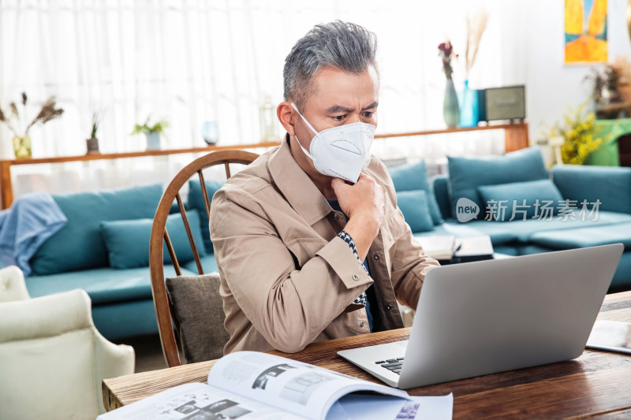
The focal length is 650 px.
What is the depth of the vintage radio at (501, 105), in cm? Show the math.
Edges: (478, 103), (525, 103)
Real span ≈ 34.5 cm
Span in the image = 525 − 478 = 47 px
Depth = focal length × real span / span in the image = 650 × 34.5 / 47 = 477.1 cm
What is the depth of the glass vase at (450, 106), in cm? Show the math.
Edges: (450, 78), (452, 128)
Real span ≈ 36.2 cm
Span in the image = √((452 − 450)² + (128 − 78)²) = 50 px
Depth = focal length × real span / span in the image = 650 × 36.2 / 50 = 470.6 cm
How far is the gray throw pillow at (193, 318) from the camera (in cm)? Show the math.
Edges: (192, 275), (205, 360)
Real span ≈ 18.4 cm
Span in the image = √((205 − 192)² + (360 − 275)²) = 86 px
Depth = focal length × real span / span in the image = 650 × 18.4 / 86 = 139.1 cm
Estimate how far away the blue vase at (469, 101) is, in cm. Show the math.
Edges: (467, 80), (468, 127)
Real span ≈ 34.3 cm
Span in the image = √((468 − 467)² + (127 − 80)²) = 47 px
Depth = focal length × real span / span in the image = 650 × 34.3 / 47 = 474.4 cm
